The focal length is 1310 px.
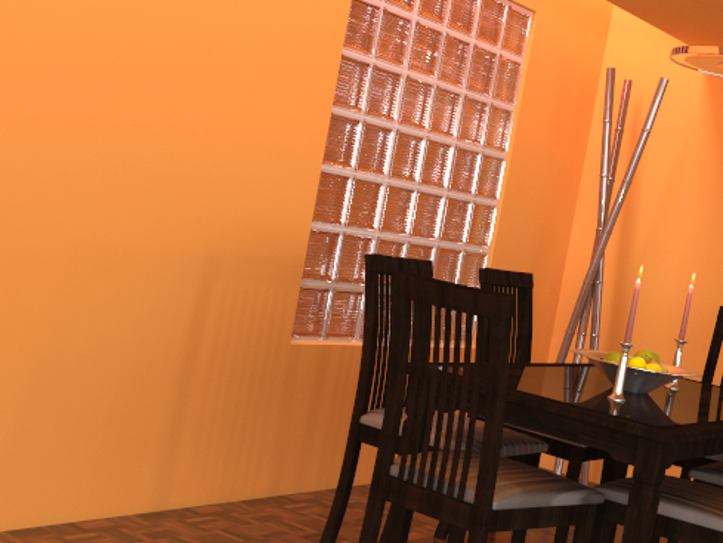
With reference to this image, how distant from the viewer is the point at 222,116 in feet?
11.5

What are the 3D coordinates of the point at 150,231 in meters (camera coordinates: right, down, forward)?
(-0.54, -0.10, 3.38)

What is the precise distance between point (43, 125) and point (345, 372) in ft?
4.83

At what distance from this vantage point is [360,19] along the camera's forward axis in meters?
3.95

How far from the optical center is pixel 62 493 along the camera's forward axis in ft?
10.8

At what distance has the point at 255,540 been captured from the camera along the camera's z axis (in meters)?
3.46

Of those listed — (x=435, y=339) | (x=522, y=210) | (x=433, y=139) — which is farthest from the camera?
(x=522, y=210)

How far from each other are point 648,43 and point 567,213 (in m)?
0.74

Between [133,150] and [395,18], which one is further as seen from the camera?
[395,18]

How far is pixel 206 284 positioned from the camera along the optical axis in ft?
11.8

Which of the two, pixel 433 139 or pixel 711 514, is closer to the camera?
pixel 711 514

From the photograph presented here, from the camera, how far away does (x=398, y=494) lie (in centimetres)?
270

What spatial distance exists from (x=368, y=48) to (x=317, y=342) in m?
0.92

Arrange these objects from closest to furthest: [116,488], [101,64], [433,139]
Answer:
[101,64]
[116,488]
[433,139]

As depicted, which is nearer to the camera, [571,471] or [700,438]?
[700,438]

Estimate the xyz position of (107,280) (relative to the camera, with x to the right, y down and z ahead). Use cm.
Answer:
(-63, 2, 329)

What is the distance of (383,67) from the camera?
4071mm

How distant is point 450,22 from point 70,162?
1.64 metres

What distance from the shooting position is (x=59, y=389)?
10.6ft

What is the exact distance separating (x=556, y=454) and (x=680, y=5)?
1.51 meters

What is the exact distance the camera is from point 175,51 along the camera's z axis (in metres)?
3.34

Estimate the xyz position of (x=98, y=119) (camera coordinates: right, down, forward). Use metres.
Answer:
(-0.63, -0.37, 3.18)

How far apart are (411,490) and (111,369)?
102 centimetres
